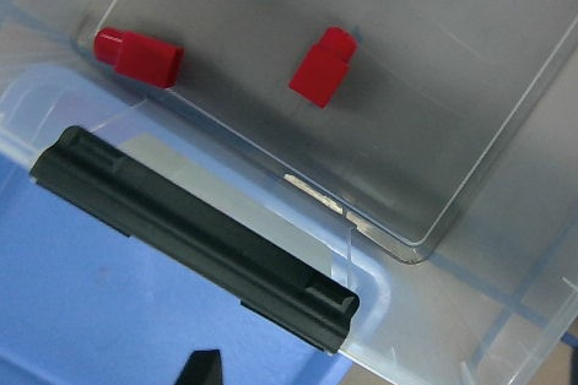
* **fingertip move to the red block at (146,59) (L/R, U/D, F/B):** Left 16.1 centimetres, up 9.6 centimetres, forward 25.6 centimetres
